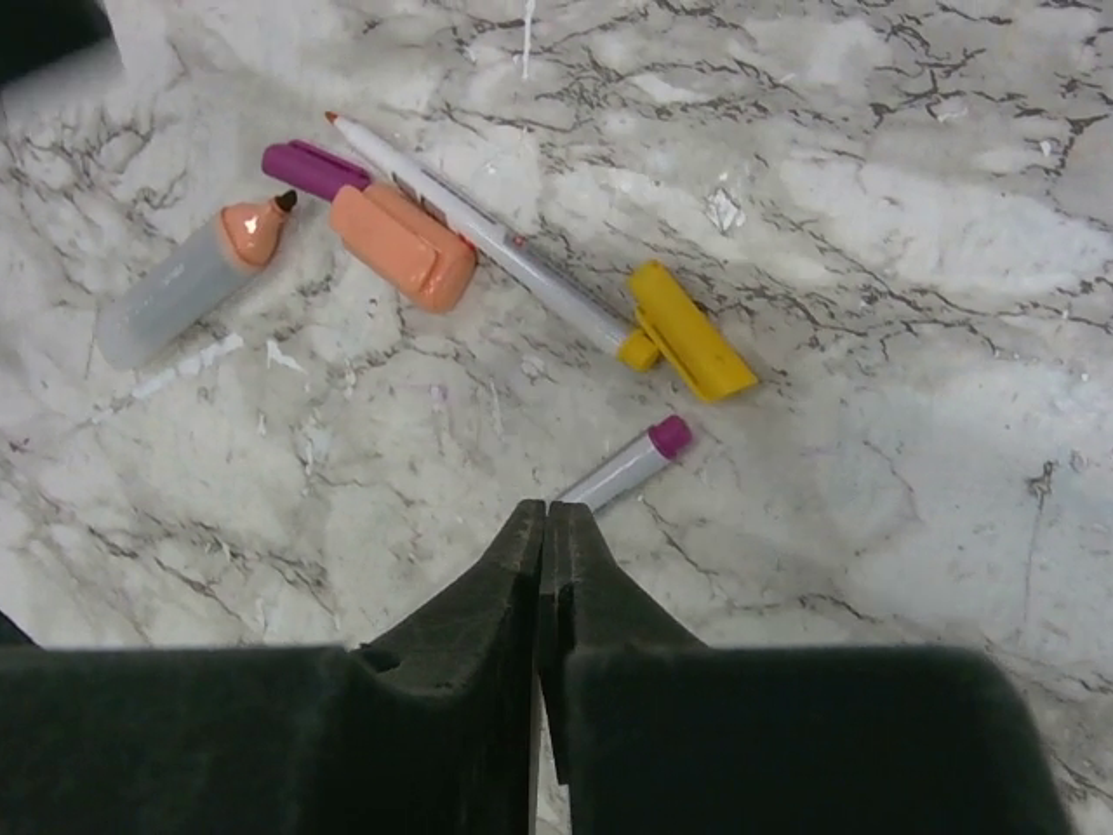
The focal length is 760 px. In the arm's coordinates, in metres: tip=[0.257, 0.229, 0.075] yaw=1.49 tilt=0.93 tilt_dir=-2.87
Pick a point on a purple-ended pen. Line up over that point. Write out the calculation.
Purple-ended pen: pixel (654, 447)
Spot straight below the gripper: (654, 484)
Offset right in the picture ≈ 0.003 m
Offset up in the picture ≈ 0.010 m
Picture right, in the arm's axes = (cos(yaw), sin(yaw)) = (cos(1.49), sin(1.49)) = (0.081, 0.997)
Picture up, in the arm's axes = (-sin(yaw), cos(yaw)) = (-0.997, 0.081)
Move = offset right × picture right + offset up × picture up = 0.003 × (0.081, 0.997) + 0.010 × (-0.997, 0.081) = (-0.010, 0.004) m
New position = tip + move = (0.257, 0.229) + (-0.010, 0.004) = (0.247, 0.233) m
Length of the move = √((-0.010)² + 0.004²) = 0.011 m
Lined up before the move (within 0.02 m)? 0.011 < 0.02, so yes
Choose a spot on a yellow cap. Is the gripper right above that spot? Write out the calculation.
Yellow cap: pixel (680, 331)
Spot straight below the gripper: (654, 484)
Offset right in the picture ≈ 0.011 m
Offset up in the picture ≈ 0.040 m
Picture right, in the arm's axes = (cos(yaw), sin(yaw)) = (cos(1.49), sin(1.49)) = (0.081, 0.997)
Picture up, in the arm's axes = (-sin(yaw), cos(yaw)) = (-0.997, 0.081)
Move = offset right × picture right + offset up × picture up = 0.011 × (0.081, 0.997) + 0.040 × (-0.997, 0.081) = (-0.039, 0.014) m
New position = tip + move = (0.257, 0.229) + (-0.039, 0.014) = (0.218, 0.243) m
Length of the move = √((-0.039)² + 0.014²) = 0.041 m
Lined up (within 0.02 m)? 0.041 ≥ 0.02, so no
